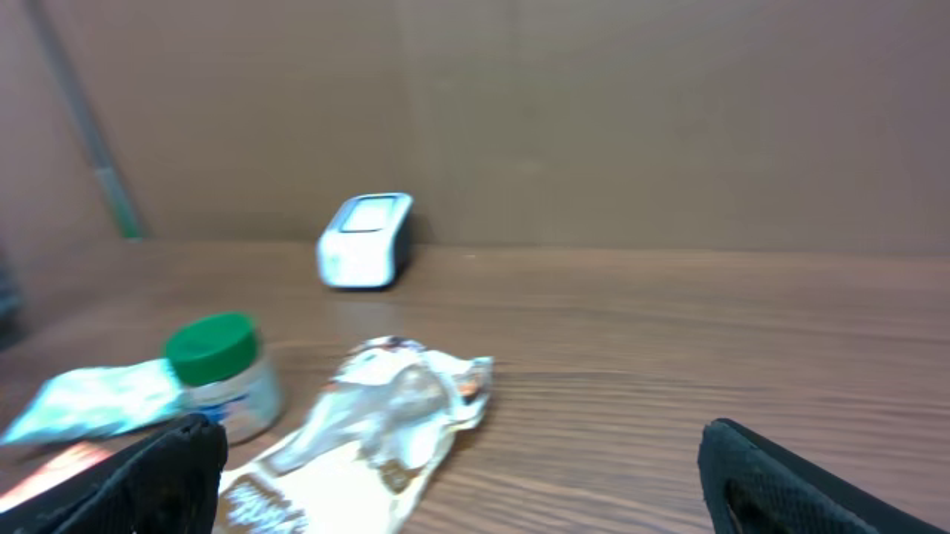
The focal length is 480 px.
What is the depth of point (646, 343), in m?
0.425
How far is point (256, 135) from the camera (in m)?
0.739
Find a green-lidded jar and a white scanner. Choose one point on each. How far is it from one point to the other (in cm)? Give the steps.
Green-lidded jar: pixel (218, 362), depth ≈ 34.2 cm
White scanner: pixel (364, 245), depth ≈ 56.4 cm
Offset in the image plane ≈ 10.8 cm
Depth offset = 56.4 - 34.2 = 22.2 cm
Distance = sqrt(offset in the image plane^2 + depth offset^2) = sqrt(10.8^2 + 22.2^2) = 24.7 cm
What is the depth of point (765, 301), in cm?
45.8
